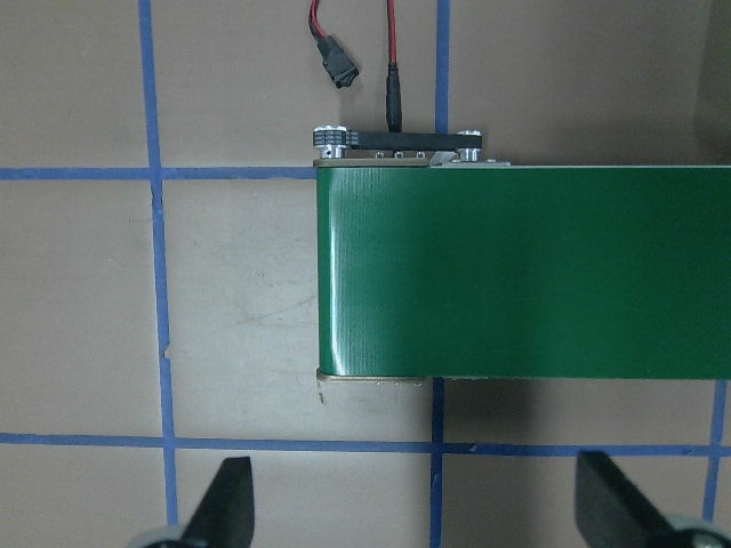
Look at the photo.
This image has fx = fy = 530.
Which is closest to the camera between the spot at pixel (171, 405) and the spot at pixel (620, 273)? The spot at pixel (620, 273).
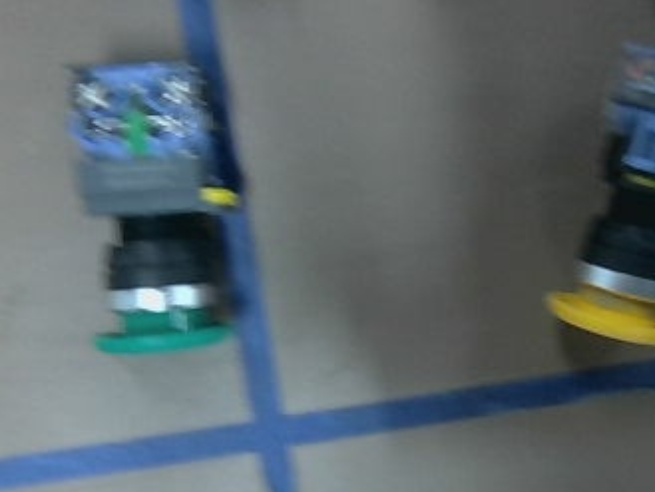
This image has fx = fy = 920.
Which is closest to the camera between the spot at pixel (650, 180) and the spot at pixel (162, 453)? The spot at pixel (650, 180).
